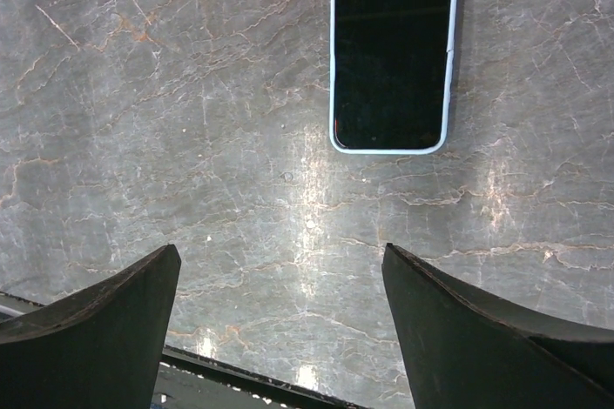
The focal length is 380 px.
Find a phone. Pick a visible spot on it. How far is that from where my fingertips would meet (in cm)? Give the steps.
Where the fingertips would meet: pixel (279, 254), depth ≈ 14.9 cm
Phone: pixel (393, 34), depth ≈ 23.3 cm
Ahead = object depth − fingertip depth = 23.3 − 14.9 = 8.4 cm
Right of the fingertips ≈ 7.0 cm
Down from the fingertips ≈ -12.7 cm
Straight-line distance = √(ahead² + right² + down²) = √(8.4² + 7.0² + (-12.7)²) = 16.8 cm
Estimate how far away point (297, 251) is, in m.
0.305
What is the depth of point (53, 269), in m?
0.438
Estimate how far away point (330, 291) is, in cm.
30.0
